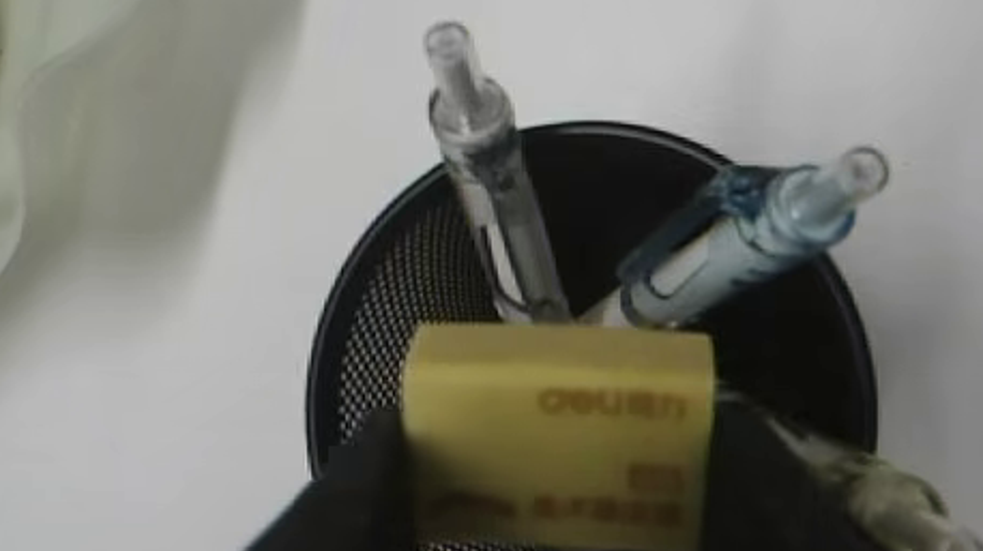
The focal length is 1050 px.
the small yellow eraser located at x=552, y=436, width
3.1 cm

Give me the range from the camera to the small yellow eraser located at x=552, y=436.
10.6 cm

